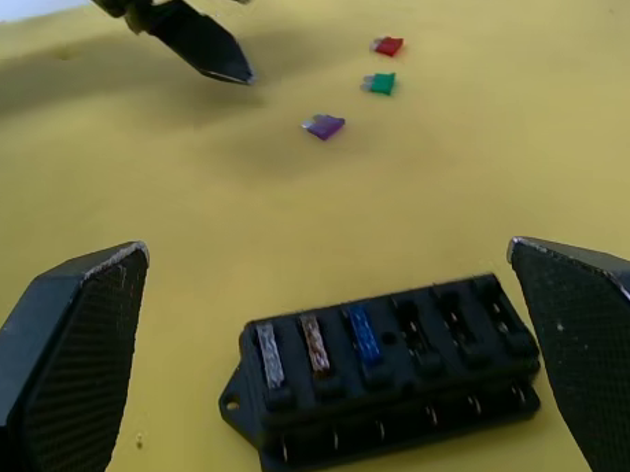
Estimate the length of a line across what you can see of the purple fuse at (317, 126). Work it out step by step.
Real span ≈ 2.1 cm
Edge pixels: (302, 124), (340, 130)
Span in the image = √((340 - 302)² + (130 - 124)²) = 38 px
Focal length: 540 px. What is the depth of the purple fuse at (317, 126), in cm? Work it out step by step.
Depth = focal length × real span / span in the image = 540 × 2.1 / 38 = 29.8 cm
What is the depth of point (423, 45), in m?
0.359
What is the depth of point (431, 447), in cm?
17.1
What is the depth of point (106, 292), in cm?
8.1
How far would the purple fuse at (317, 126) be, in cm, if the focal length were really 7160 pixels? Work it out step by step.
Depth = focal length × real span / span in the image = 7160 × 2.1 / 38 = 395.7 cm
